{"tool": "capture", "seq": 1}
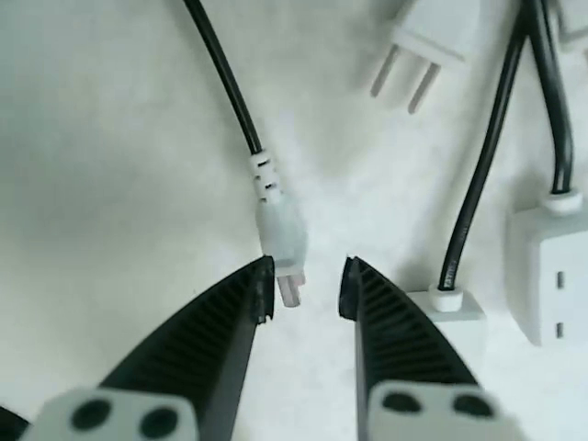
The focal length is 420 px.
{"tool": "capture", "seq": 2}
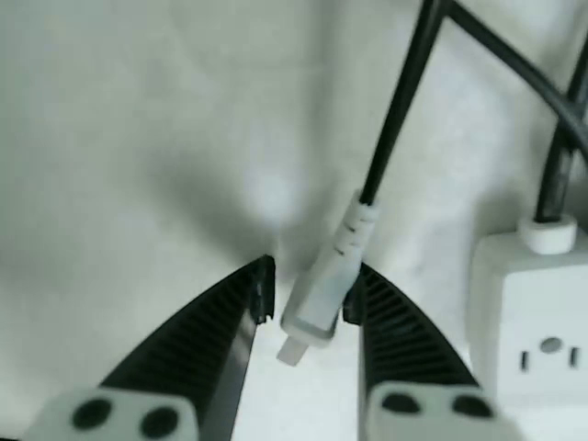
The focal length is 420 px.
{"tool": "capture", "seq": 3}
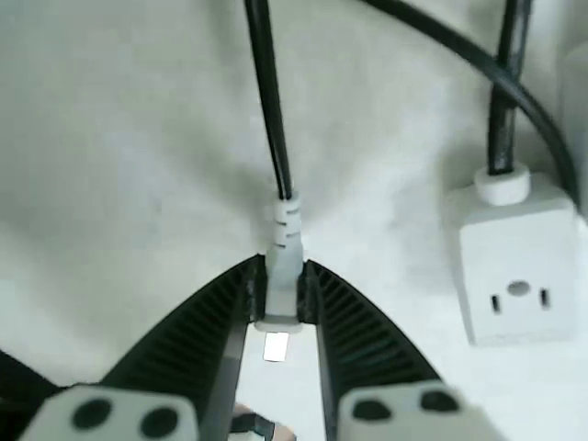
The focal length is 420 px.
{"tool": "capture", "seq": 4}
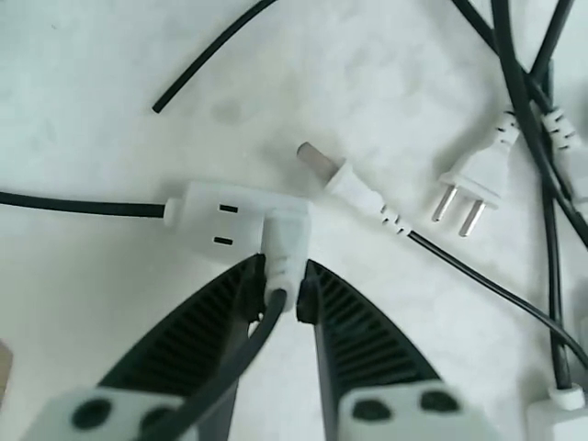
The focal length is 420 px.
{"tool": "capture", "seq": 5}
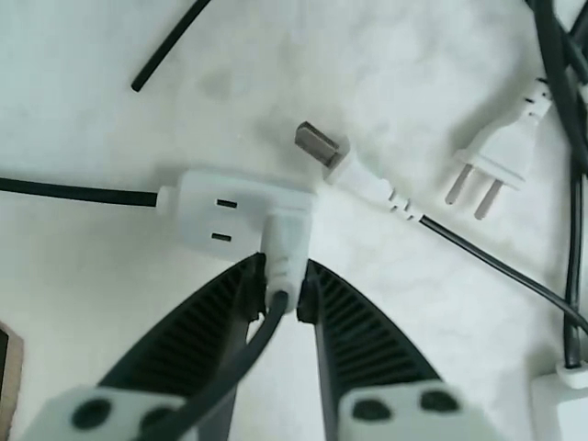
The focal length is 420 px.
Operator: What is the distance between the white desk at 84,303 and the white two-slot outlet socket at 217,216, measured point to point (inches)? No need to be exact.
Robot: 3
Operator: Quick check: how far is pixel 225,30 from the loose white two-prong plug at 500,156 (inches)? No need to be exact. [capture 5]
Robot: 4
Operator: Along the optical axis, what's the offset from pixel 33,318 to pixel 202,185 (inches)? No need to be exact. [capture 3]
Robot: -2
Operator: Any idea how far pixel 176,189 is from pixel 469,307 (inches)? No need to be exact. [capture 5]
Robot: 5
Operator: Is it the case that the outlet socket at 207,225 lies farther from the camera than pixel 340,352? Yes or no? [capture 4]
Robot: Yes
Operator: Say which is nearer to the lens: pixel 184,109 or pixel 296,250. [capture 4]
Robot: pixel 296,250
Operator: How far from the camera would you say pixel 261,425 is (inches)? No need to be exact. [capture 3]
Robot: 8
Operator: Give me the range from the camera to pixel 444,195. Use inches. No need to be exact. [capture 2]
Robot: 4
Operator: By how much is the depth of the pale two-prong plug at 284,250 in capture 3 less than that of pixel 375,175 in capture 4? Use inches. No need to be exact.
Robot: 2
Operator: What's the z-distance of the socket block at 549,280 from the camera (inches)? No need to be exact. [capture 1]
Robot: 5
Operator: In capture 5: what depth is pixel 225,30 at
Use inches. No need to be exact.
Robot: 6
